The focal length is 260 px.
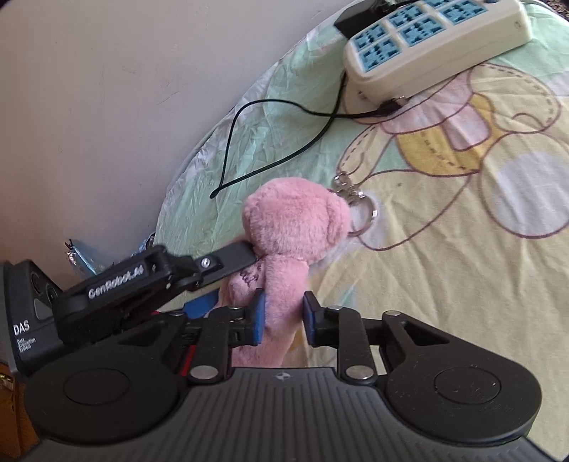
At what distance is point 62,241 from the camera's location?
0.833 meters

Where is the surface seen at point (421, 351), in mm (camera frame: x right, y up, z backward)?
(38, -34, -61)

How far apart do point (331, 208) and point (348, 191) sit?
0.117 ft

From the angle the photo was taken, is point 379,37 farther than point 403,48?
Yes

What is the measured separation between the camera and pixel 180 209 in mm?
480

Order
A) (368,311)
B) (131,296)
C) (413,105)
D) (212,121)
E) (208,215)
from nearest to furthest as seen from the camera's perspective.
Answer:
(131,296) < (368,311) < (413,105) < (208,215) < (212,121)

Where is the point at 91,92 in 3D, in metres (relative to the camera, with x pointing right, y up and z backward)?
(-0.388, 0.279, -0.372)

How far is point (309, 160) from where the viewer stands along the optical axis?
0.233 m

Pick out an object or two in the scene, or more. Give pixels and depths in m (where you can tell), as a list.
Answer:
- bed sheet (462, 249): 0.112 m
- metal keyring (354, 199)
- pink plush bear (291, 227): 0.153 m

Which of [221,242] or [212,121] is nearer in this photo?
[221,242]

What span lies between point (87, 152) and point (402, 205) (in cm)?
68.4

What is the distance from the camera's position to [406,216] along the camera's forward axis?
0.145 metres

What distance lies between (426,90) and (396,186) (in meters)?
0.084

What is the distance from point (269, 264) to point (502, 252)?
0.128 meters

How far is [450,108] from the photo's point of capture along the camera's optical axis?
5.43 inches

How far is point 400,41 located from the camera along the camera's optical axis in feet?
0.479

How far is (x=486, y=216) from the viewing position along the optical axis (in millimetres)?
107

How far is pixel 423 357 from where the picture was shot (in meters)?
0.058
